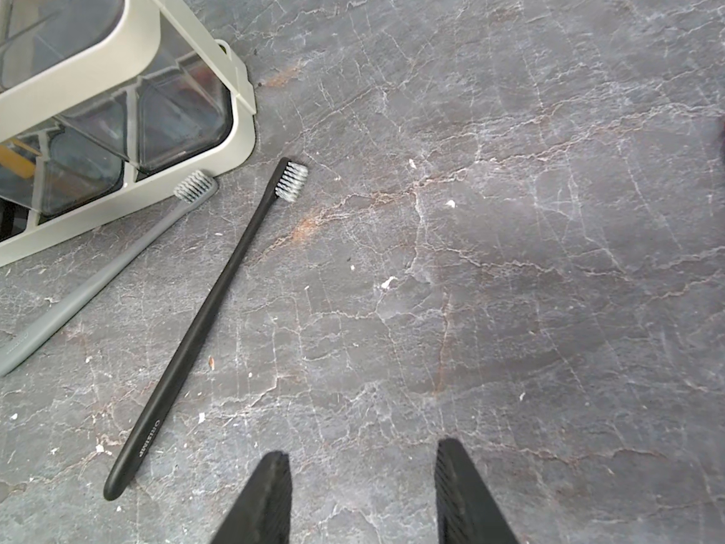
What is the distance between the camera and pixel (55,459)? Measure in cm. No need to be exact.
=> Depth: 24 centimetres.
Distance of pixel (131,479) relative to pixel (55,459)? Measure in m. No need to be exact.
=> ~0.06 metres
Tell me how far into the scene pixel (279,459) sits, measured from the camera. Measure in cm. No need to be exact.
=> The depth is 9 centimetres.
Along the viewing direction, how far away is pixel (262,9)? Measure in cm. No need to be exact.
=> I'd say 28 centimetres.
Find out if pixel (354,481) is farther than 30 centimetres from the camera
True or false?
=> false
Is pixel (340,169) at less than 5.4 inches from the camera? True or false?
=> false
